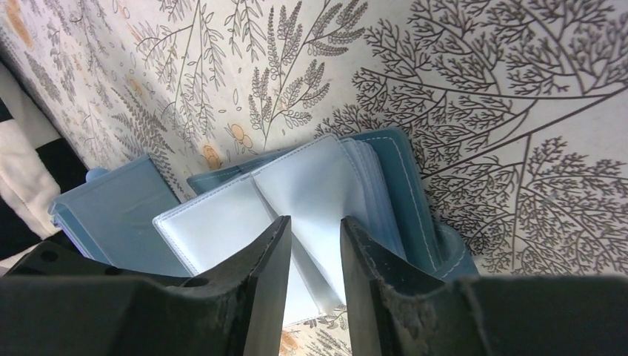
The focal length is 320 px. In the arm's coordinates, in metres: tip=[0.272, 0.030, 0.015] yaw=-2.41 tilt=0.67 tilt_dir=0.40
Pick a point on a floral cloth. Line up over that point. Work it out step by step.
Floral cloth: at (201, 81)
Where the gripper would land: (320, 215)
Error right in the image ≈ -0.087 m
Error up in the image ≈ 0.042 m
Image right, in the arm's axes = (cos(yaw), sin(yaw)) = (cos(-2.41), sin(-2.41)) = (-0.744, -0.668)
Image up, in the arm's axes = (-sin(yaw), cos(yaw)) = (0.668, -0.744)
Move = error right × image right + error up × image up = -0.087 × (-0.744, -0.668) + 0.042 × (0.668, -0.744) = (0.093, 0.027) m
New position = tip + move = (0.272, 0.030) + (0.093, 0.027) = (0.365, 0.057) m
Distance to move = √(0.093² + 0.027²) = 0.097 m
Lined up to begin with (within 0.02 m)? 0.097 ≥ 0.02, so no
